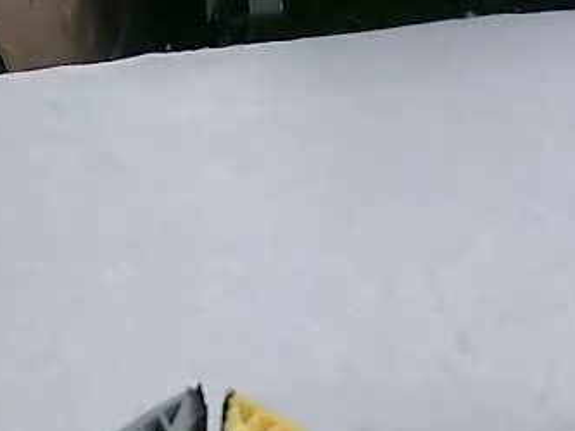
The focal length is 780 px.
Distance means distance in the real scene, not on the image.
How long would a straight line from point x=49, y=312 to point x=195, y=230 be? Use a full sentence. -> Between point x=49, y=312 and point x=195, y=230, the distance is 7.1 cm.
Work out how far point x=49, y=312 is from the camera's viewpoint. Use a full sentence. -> The z-distance from the camera to point x=49, y=312 is 31.7 cm.
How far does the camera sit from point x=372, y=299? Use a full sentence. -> Seen from the camera, point x=372, y=299 lies at a depth of 29.1 cm.
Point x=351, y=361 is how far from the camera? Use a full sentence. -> Point x=351, y=361 appears at a camera distance of 27.1 cm.
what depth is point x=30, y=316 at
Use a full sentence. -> As far as I can tell, point x=30, y=316 is 31.7 cm from the camera.
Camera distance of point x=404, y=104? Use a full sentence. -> From the lens, point x=404, y=104 is about 37.9 cm away.
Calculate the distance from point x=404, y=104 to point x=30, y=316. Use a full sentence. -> distance from point x=404, y=104 to point x=30, y=316 is roughly 19.7 cm
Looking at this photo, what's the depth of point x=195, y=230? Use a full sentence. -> The range from the camera to point x=195, y=230 is 34.0 cm.
